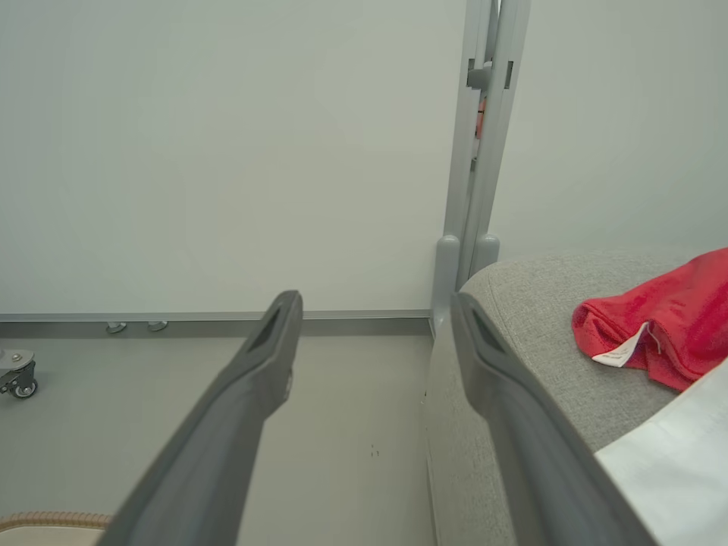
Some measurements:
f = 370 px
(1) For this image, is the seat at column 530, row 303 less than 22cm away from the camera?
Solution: no
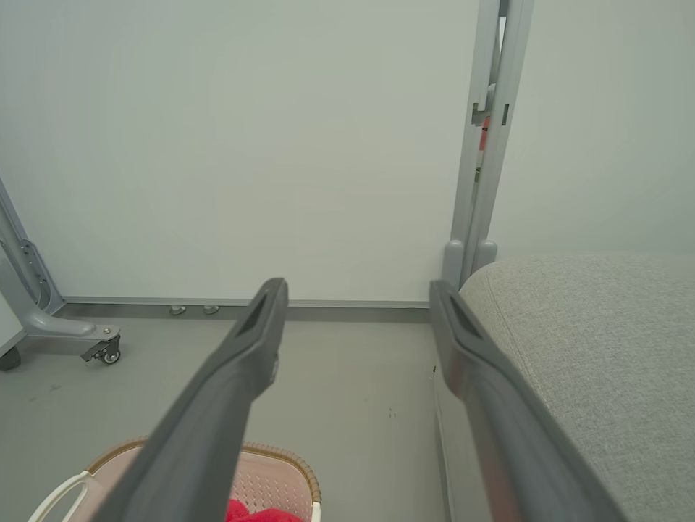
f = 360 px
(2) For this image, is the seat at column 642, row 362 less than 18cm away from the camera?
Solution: no
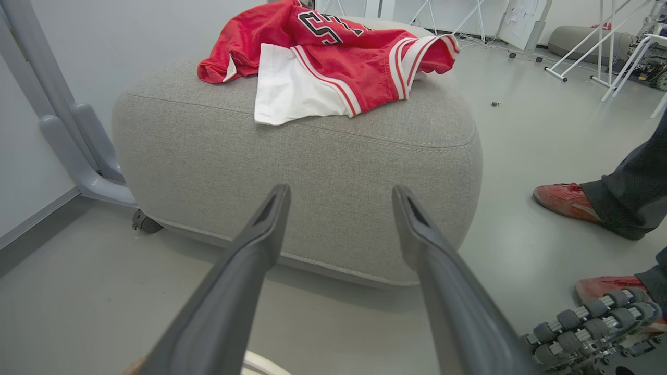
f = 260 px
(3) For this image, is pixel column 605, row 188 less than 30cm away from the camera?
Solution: no
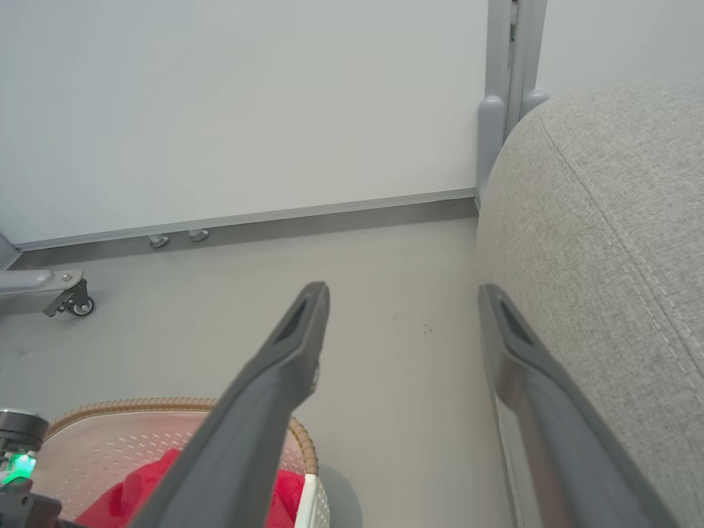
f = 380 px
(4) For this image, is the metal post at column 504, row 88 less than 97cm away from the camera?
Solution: yes
